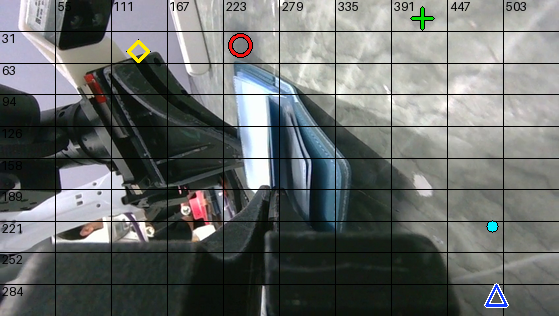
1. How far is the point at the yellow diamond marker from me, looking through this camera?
601 millimeters
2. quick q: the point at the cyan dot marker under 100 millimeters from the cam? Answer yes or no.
yes
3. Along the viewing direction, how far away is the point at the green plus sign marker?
72 millimeters
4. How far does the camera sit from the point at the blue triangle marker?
73 millimeters
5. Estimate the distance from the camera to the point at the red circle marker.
228 millimeters
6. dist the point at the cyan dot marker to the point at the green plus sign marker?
55 millimeters
